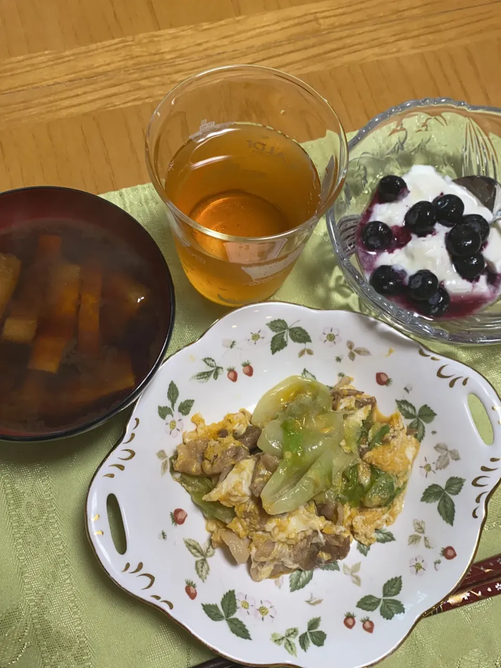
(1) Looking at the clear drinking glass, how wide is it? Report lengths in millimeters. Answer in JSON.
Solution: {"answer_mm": 95}
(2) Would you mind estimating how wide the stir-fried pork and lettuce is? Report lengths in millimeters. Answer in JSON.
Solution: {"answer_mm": 111}
